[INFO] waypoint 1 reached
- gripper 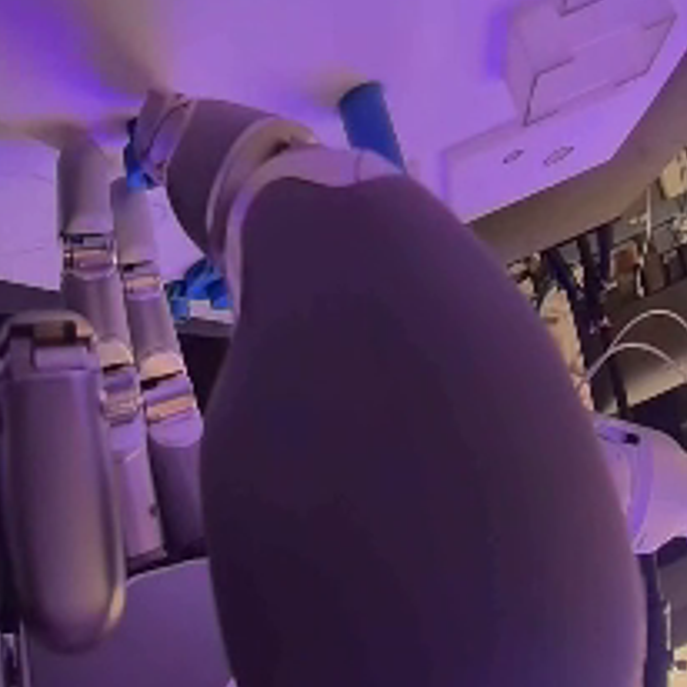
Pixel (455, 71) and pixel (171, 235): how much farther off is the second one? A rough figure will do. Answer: 52 mm
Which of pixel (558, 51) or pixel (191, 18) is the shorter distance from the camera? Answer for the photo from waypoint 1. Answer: pixel (191, 18)
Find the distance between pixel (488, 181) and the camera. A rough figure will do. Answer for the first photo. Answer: 287 mm
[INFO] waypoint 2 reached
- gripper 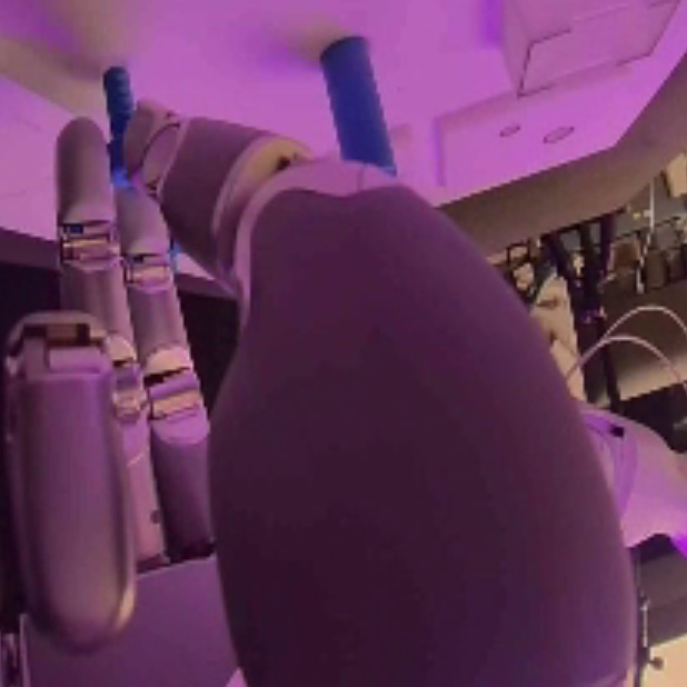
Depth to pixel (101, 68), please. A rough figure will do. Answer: 111 mm
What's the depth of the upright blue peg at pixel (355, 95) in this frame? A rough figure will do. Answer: 128 mm
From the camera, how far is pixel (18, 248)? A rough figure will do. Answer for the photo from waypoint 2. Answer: 252 mm
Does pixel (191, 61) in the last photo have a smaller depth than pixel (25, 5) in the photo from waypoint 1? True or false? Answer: false
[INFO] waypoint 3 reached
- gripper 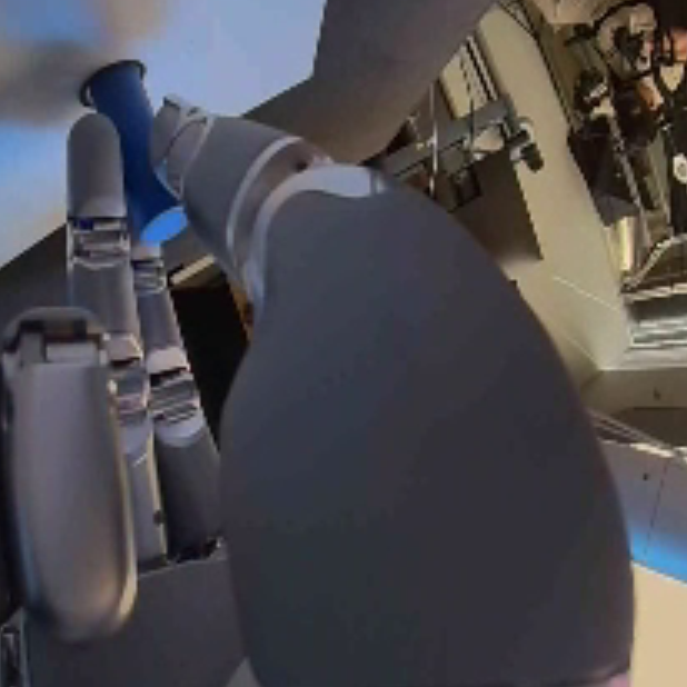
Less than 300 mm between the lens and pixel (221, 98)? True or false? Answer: true
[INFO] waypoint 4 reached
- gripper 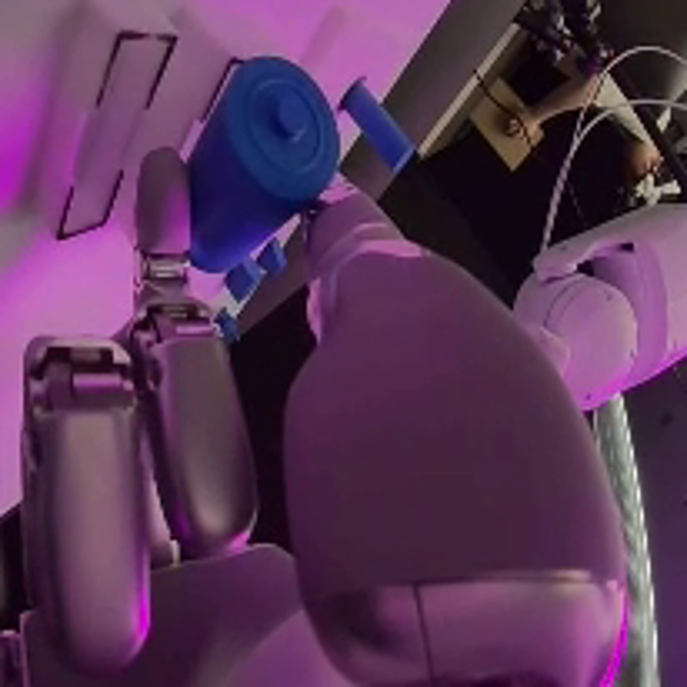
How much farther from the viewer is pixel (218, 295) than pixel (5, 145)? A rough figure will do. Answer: 218 mm
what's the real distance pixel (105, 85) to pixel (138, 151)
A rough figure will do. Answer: 29 mm
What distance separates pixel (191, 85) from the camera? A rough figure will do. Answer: 104 mm
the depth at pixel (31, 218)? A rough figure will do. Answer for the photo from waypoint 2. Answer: 200 mm
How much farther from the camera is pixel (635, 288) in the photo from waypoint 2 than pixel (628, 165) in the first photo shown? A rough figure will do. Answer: 965 mm
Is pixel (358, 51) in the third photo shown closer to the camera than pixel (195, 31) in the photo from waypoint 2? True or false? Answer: false
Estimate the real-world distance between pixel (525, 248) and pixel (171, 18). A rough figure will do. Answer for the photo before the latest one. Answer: 1502 mm
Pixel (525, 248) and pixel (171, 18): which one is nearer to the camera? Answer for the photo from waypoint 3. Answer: pixel (171, 18)
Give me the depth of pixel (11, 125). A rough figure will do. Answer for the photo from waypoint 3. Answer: 99 mm
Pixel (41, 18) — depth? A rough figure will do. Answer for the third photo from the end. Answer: 85 mm
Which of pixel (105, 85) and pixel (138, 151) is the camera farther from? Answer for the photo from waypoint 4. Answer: pixel (138, 151)
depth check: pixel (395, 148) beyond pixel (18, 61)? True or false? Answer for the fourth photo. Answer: true
